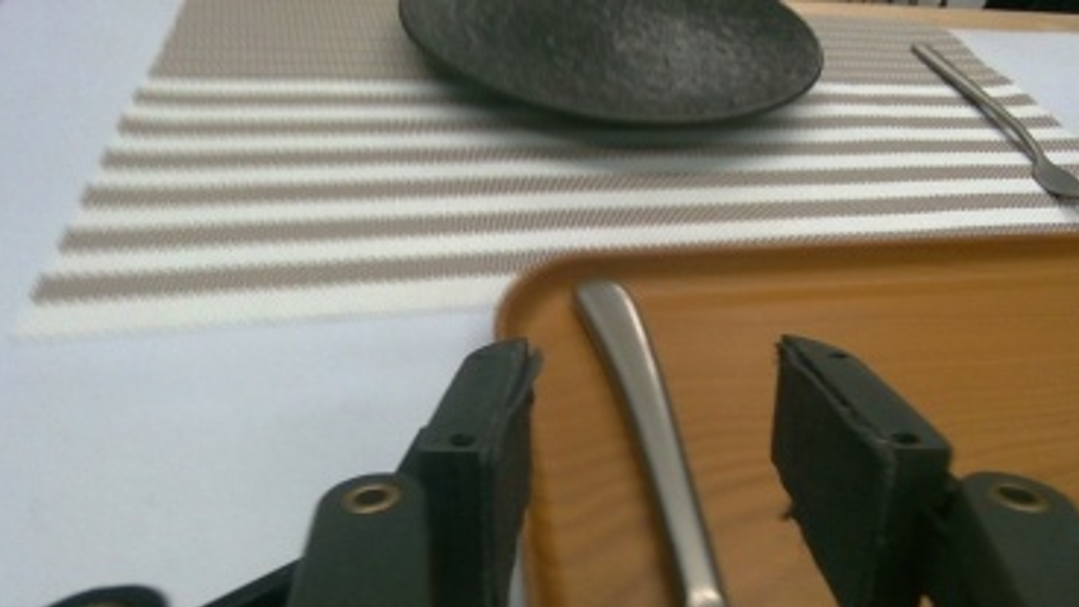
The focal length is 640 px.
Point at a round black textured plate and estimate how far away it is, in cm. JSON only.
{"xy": [637, 63], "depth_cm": 31.5}
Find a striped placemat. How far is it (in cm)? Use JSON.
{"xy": [323, 186], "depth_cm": 23.2}
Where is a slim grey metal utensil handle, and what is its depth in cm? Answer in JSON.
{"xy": [992, 109], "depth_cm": 33.7}
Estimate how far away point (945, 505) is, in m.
0.07
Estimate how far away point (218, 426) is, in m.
0.16
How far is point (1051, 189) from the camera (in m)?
0.29
